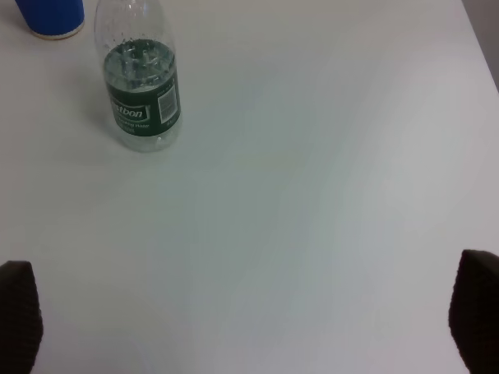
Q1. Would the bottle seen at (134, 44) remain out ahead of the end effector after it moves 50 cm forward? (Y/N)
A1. N

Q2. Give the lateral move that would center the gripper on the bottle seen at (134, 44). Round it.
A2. Left by 8 cm

